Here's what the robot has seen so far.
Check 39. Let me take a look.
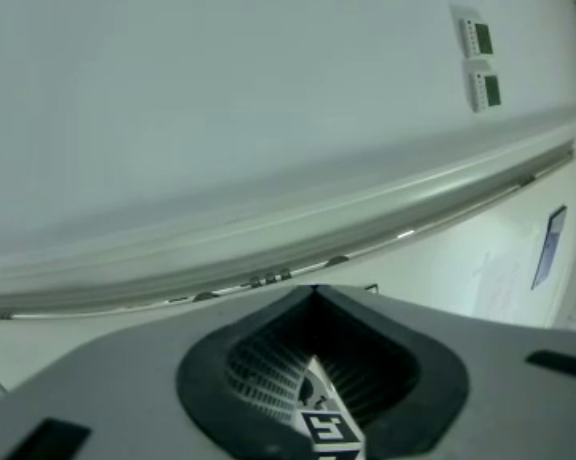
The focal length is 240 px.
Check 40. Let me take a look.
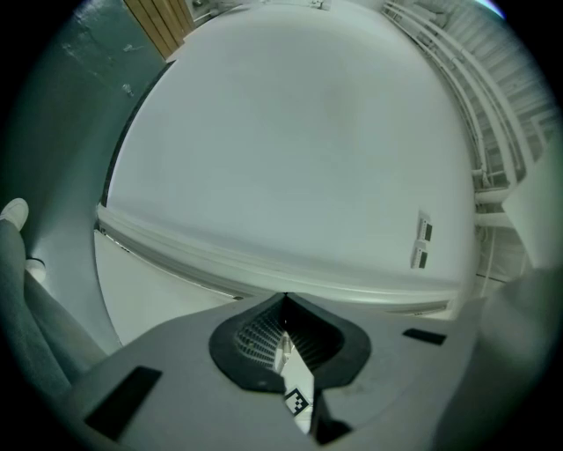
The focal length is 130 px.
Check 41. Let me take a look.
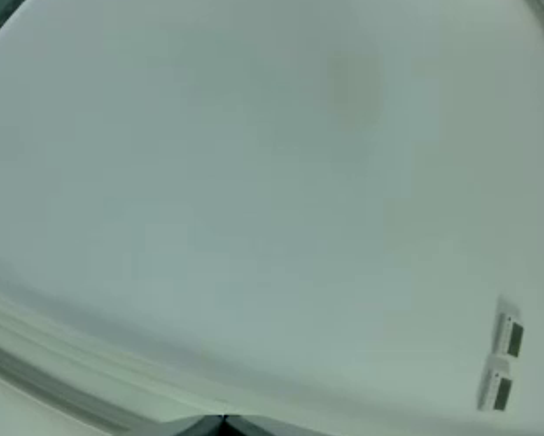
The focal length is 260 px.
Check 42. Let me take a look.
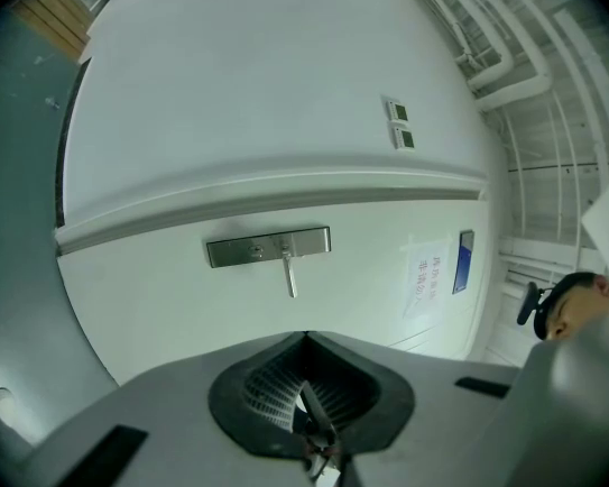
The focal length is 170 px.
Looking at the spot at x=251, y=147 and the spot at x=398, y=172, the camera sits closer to the spot at x=251, y=147.
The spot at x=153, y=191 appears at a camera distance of 410 millimeters.
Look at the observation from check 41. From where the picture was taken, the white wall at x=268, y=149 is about 333 millimeters away.
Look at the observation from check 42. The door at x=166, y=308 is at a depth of 436 millimeters.
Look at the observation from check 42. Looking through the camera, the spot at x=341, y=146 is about 517 millimeters away.
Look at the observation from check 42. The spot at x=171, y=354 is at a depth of 450 millimeters.
